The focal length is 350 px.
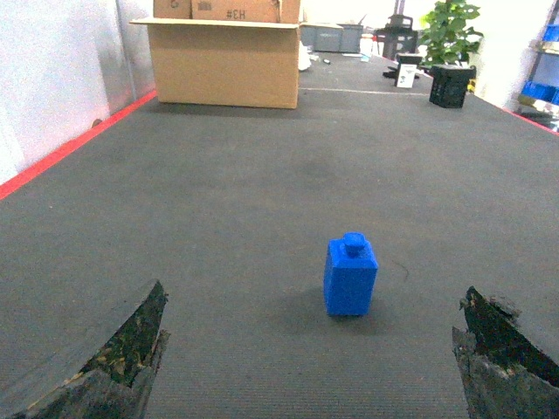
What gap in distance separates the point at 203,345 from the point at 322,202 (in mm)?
339

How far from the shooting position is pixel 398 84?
5.272 ft

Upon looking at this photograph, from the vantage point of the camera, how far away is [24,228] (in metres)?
0.515

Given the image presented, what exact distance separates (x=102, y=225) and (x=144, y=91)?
36.02 inches

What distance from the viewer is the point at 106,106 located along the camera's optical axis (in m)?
1.006

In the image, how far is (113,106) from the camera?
1.046 meters

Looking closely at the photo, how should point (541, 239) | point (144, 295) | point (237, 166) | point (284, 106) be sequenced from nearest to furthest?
point (144, 295) < point (541, 239) < point (237, 166) < point (284, 106)

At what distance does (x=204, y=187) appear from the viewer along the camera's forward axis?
2.129ft

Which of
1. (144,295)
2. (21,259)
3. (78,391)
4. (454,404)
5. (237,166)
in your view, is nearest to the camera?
(78,391)

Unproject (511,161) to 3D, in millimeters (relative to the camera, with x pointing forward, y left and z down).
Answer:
(834, -535, -137)

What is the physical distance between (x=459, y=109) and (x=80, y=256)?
1288 millimetres

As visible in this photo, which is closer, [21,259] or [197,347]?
[197,347]

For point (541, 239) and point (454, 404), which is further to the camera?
point (541, 239)

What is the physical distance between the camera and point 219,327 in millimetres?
371

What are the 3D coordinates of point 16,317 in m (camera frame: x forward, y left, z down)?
(0.372, 0.285, 0.104)

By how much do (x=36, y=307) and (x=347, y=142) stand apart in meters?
0.729

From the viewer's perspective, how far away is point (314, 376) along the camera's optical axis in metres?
0.327

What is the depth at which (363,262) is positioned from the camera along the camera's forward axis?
35.8cm

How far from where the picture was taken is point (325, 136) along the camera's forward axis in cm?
93.3

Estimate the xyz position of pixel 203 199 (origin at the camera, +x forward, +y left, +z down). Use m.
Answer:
(0.608, 0.142, -0.034)

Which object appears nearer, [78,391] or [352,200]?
[78,391]

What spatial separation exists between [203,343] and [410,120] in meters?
0.985

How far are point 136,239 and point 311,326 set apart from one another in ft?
0.927
